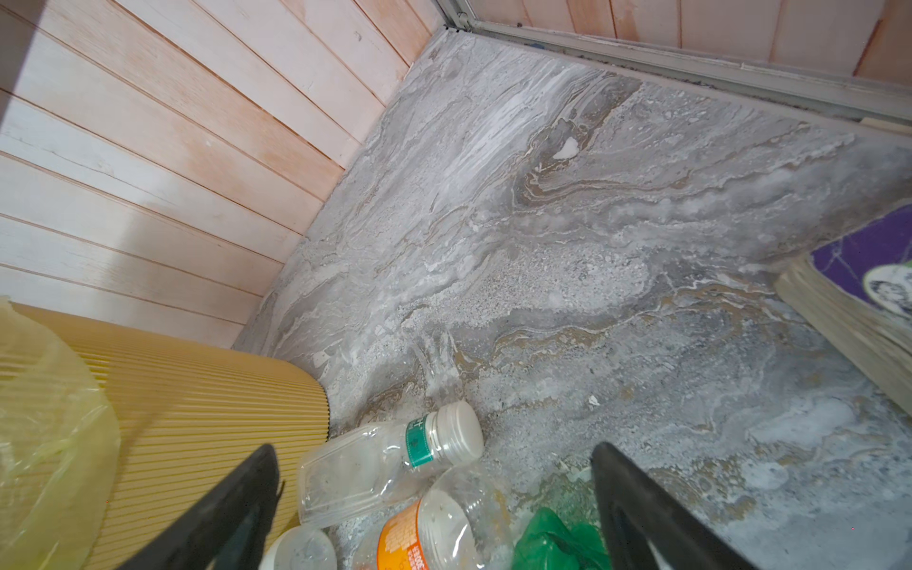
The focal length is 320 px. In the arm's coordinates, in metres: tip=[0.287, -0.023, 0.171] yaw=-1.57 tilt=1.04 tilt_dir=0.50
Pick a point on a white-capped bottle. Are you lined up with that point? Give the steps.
White-capped bottle: pixel (372, 468)
Where the gripper would land if lowered vertically: (591, 443)
Offset right in the picture ~ -0.150 m
Offset up in the picture ~ -0.020 m
Picture right, in the arm's axes = (cos(yaw), sin(yaw)) = (cos(-1.57), sin(-1.57)) = (0.001, -1.000)
Picture up, in the arm's axes = (-sin(yaw), cos(yaw)) = (1.000, 0.001)
Move = offset right * picture right + offset up * picture up = -0.150 * (0.001, -1.000) + (-0.020) * (1.000, 0.001) = (-0.020, 0.150) m
Target = tip + move = (0.287, -0.023) + (-0.020, 0.150) = (0.267, 0.127) m
Distance to move = sqrt((-0.020)**2 + 0.150**2) = 0.151 m
Lined up (within 0.02 m)? 0.151 >= 0.02, so no
